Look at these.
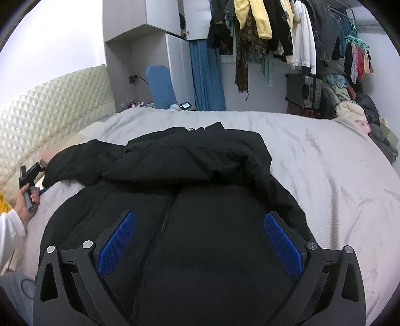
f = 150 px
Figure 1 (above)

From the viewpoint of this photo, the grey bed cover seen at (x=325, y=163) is 37.9 centimetres away.
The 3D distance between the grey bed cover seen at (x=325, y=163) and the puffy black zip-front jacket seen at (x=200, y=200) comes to 43.0 centimetres.
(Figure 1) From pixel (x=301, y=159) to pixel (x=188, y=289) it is 47.1 centimetres.
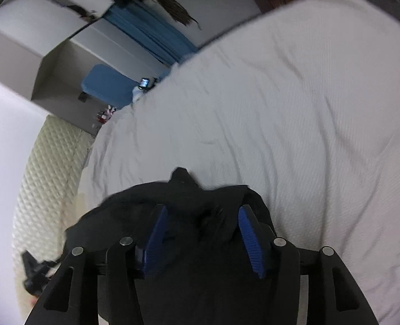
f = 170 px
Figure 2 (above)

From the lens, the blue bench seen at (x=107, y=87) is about 101.8 centimetres away.
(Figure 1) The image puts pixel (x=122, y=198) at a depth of 30.8 centimetres.
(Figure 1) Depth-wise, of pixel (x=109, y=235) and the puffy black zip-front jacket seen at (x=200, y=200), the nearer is pixel (x=109, y=235).
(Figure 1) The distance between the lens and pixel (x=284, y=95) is 188.3 centimetres.
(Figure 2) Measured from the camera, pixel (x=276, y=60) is 38.4 centimetres away.
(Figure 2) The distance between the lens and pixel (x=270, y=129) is 34.0 centimetres.
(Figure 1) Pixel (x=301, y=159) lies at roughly 41.5 centimetres from the camera.
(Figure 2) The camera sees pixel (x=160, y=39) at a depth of 158.2 centimetres.
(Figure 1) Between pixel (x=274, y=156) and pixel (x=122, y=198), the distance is 43.9 centimetres.
